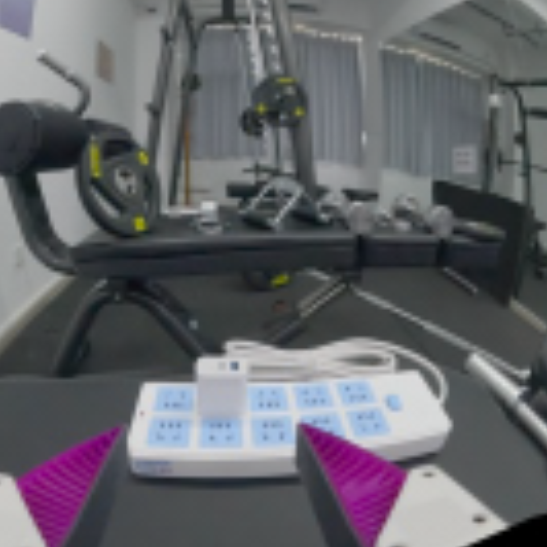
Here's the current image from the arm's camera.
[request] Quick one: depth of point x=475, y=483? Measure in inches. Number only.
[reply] 9.9
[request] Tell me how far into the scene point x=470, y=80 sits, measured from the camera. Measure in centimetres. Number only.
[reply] 424.1
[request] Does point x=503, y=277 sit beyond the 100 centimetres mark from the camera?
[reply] yes
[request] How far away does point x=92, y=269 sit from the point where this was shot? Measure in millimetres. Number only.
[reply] 721
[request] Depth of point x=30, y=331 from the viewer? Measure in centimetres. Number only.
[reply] 138.8
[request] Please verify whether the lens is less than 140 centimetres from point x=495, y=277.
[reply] no
